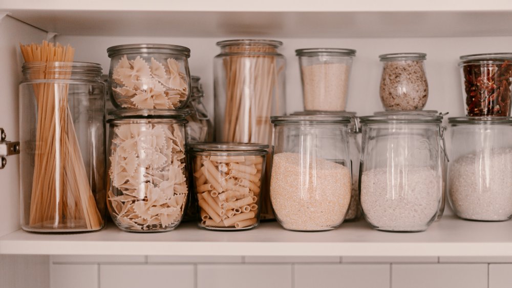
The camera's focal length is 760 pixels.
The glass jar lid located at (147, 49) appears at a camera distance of 103.0 cm.
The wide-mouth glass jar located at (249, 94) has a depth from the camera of 109.9 cm.
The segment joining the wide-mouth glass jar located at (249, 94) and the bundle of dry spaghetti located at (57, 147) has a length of 28.0 cm.
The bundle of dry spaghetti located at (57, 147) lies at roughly 99.9 cm from the camera.
